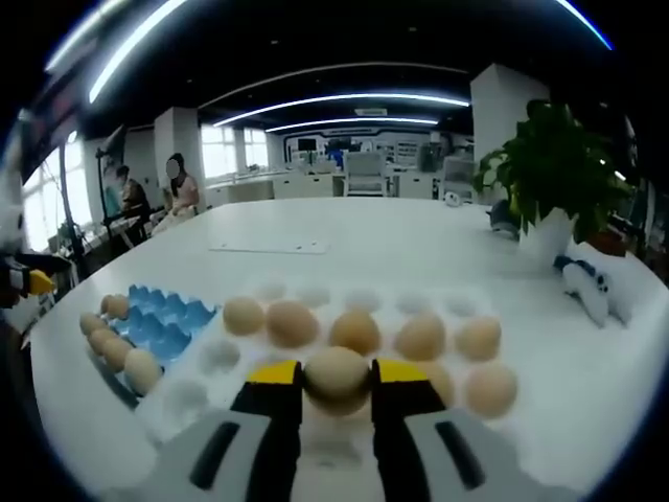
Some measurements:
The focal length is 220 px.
Which is further into the scene, the brown egg at column 336, row 377 or the surface at column 336, row 211? Return JSON.
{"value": "surface at column 336, row 211"}
Find how much deeper the surface at column 370, row 128 is than the surface at column 456, row 389 in this image. Measure in millimeters. Return JSON.
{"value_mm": 5466}
Which object has the greater depth, the surface at column 389, row 118 or the surface at column 216, row 342? Return JSON.
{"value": "surface at column 389, row 118"}
What's the camera's distance to the surface at column 412, row 212? Measure in millimeters. Return JSON.
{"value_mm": 662}
Depth reading at the surface at column 320, row 166? Measure in millimeters. Return JSON.
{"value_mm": 2603}
